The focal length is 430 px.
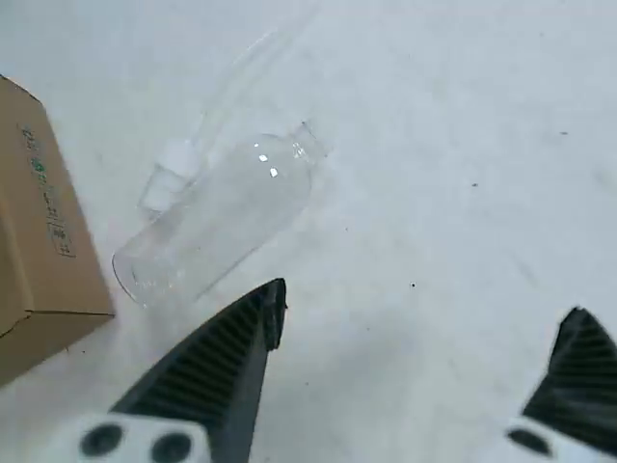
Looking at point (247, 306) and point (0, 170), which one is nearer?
point (247, 306)

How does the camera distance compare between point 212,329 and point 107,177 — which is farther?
point 107,177

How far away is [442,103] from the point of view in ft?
0.68

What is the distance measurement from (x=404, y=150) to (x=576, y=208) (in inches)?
3.05

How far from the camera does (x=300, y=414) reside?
19.4 cm

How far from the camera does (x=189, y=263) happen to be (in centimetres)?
22.5

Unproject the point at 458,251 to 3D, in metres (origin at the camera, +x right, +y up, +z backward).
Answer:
(0.062, -0.009, -0.193)

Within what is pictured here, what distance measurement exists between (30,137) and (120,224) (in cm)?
7.0

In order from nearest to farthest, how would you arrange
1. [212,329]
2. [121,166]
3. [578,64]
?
1. [212,329]
2. [578,64]
3. [121,166]

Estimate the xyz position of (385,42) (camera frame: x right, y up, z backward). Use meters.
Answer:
(0.034, 0.097, -0.223)

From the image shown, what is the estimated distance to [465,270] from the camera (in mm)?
191

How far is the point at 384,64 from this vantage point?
0.724 ft

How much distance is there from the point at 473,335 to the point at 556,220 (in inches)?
2.36

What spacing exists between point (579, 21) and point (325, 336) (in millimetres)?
188

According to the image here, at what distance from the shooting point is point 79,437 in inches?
2.77

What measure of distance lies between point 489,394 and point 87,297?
190 millimetres

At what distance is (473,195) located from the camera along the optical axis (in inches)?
7.66

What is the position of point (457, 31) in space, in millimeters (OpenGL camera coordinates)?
(69, 99, -216)

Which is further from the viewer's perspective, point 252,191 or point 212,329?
point 252,191

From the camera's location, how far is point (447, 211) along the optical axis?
0.20 meters

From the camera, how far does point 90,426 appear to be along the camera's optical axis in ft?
0.24

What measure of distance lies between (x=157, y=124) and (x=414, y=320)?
17.6 centimetres

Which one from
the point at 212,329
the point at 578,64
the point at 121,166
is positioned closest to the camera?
the point at 212,329
